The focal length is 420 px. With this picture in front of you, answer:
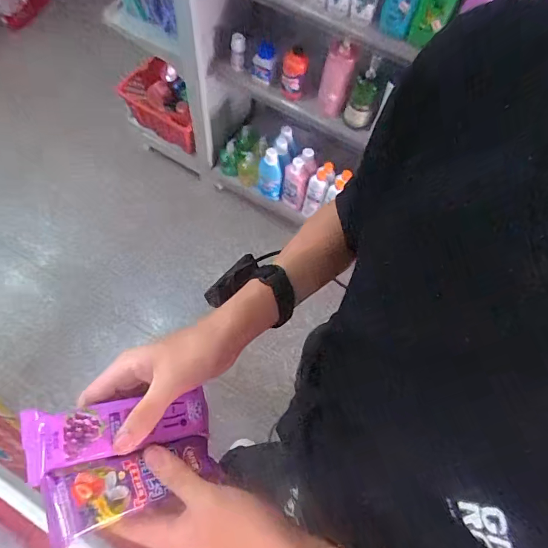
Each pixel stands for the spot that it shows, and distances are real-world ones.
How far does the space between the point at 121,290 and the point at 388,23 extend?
1291 mm

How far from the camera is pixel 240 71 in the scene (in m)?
1.438

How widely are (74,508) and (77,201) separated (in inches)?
71.56

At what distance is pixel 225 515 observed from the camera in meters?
0.325

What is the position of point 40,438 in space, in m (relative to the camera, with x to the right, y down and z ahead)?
(-0.169, 0.119, 0.303)

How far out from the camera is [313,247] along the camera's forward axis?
1.473 ft

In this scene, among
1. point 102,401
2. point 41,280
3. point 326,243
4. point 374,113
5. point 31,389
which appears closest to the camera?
point 102,401

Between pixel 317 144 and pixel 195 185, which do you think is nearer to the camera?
pixel 317 144

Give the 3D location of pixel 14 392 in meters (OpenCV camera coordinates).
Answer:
(-0.884, 0.406, 1.428)

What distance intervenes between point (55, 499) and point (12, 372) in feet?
4.612

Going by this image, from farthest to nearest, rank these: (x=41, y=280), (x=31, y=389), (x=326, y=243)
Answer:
(x=41, y=280) → (x=31, y=389) → (x=326, y=243)

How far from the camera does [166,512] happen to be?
324 millimetres

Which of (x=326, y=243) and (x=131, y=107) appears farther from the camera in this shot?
(x=131, y=107)

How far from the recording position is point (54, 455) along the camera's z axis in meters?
0.304

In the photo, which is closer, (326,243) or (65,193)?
(326,243)

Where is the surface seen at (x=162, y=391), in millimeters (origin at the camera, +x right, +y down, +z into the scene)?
(-89, 93, 334)

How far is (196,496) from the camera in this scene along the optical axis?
12.74 inches

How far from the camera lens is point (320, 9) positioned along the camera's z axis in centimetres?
109.3

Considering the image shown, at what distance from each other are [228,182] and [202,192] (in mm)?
161

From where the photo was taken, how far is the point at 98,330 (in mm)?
1590

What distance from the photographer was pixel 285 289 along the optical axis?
439 millimetres

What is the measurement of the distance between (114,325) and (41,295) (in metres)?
0.296

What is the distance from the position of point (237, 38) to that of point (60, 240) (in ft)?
3.712
